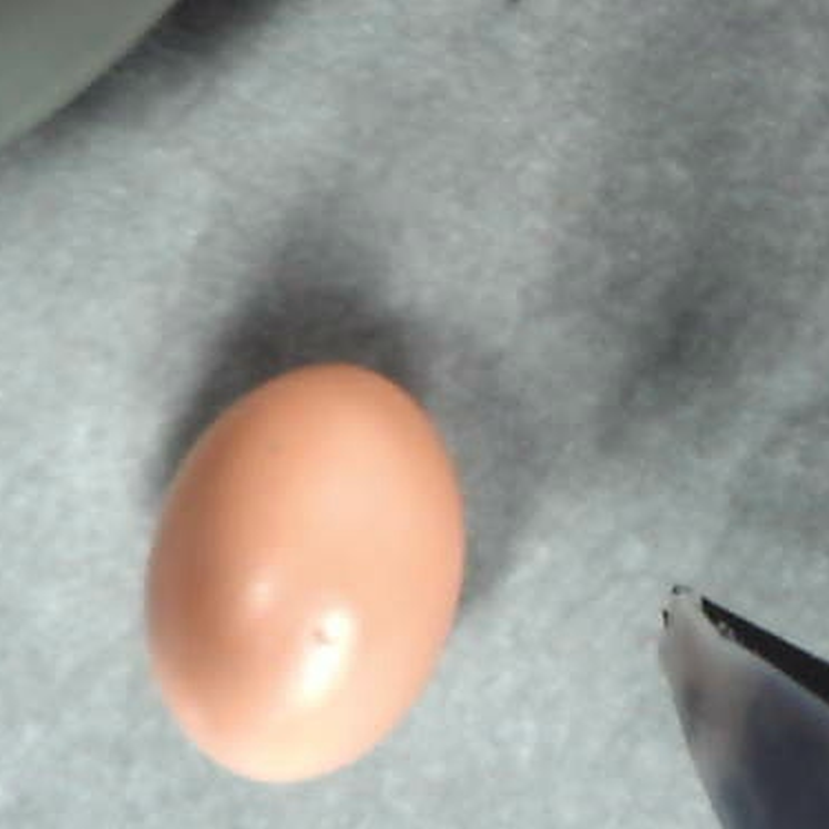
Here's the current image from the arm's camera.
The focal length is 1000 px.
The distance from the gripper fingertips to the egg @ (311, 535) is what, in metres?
0.013
